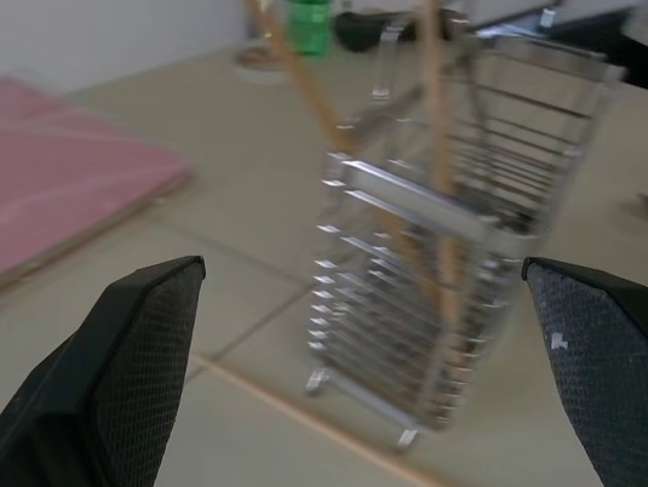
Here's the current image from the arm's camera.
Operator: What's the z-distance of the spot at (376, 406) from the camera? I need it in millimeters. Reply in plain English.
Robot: Relative to the camera, the spot at (376, 406) sits at a depth of 262mm.
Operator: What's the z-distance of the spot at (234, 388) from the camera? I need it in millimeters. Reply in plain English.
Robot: Relative to the camera, the spot at (234, 388) sits at a depth of 267mm.
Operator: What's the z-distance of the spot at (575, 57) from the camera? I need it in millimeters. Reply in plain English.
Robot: Relative to the camera, the spot at (575, 57) sits at a depth of 291mm.
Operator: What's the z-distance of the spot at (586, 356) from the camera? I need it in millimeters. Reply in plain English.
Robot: Relative to the camera, the spot at (586, 356) sits at a depth of 80mm.
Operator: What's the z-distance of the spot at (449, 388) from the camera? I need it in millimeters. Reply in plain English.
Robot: Relative to the camera, the spot at (449, 388) sits at a depth of 246mm.
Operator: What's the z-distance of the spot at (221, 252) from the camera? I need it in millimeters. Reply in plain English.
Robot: Relative to the camera, the spot at (221, 252) sits at a depth of 359mm.
